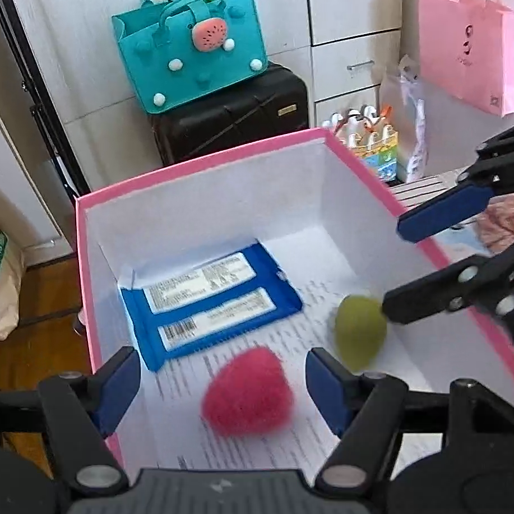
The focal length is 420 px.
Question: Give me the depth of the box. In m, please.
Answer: about 0.316m

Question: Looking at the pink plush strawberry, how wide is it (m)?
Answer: about 0.062m

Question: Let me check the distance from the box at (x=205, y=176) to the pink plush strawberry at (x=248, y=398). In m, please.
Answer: about 0.165m

